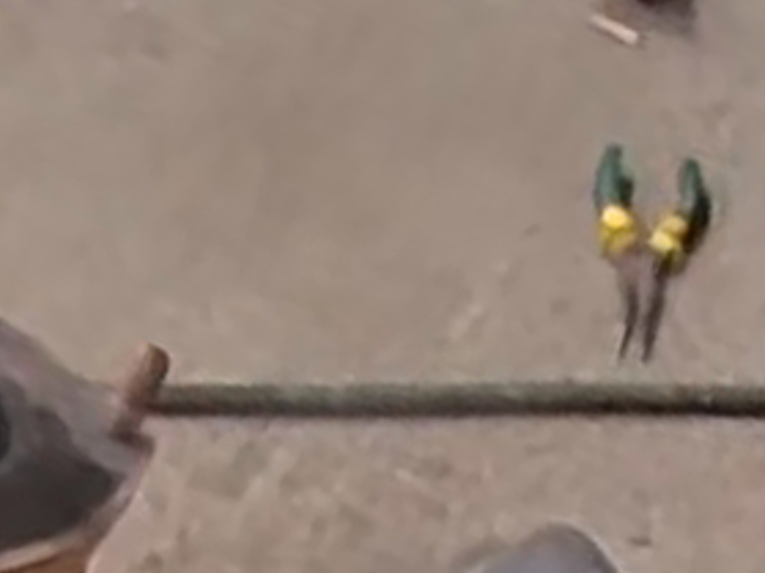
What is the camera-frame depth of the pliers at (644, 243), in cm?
128.0
